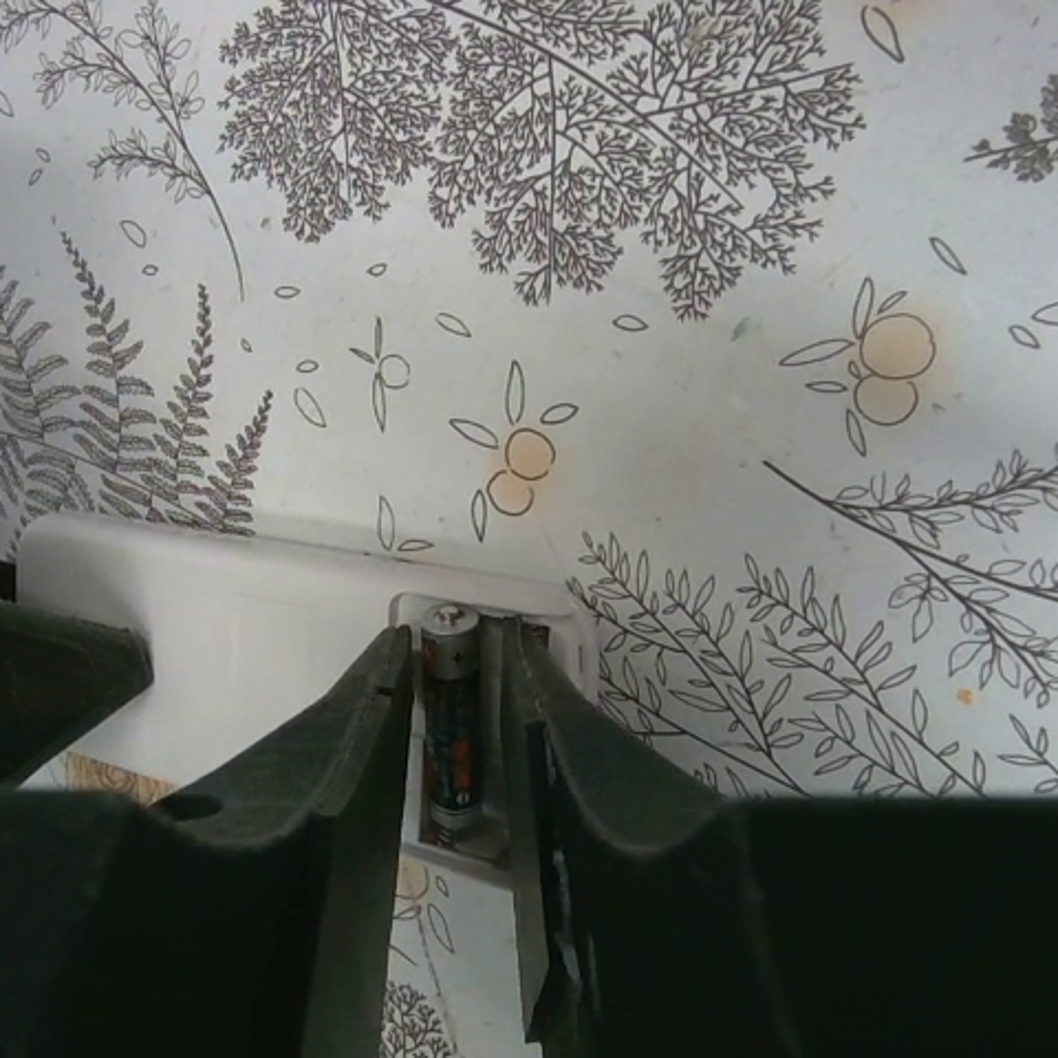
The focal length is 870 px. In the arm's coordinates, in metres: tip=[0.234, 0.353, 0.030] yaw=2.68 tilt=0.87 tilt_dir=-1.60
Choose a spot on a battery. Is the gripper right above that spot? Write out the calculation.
Battery: at (452, 761)
Spot straight below the gripper: (455, 649)
Gap right in the image ≈ 0.000 m
Gap up in the image ≈ -0.020 m
Image right, in the arm's axes = (cos(yaw), sin(yaw)) = (cos(2.68), sin(2.68)) = (-0.895, 0.445)
Image up, in the arm's axes = (-sin(yaw), cos(yaw)) = (-0.445, -0.895)
Move = gap right · image right + gap up · image up = 0.000 · (-0.895, 0.445) + (-0.020) · (-0.445, -0.895) = (0.009, 0.018) m
New position = tip + move = (0.234, 0.353) + (0.009, 0.018) = (0.243, 0.371) m
Length of the move = √(0.009² + 0.018²) = 0.02012 m
Lined up (within 0.02 m)? 0.02012 ≥ 0.02, so no
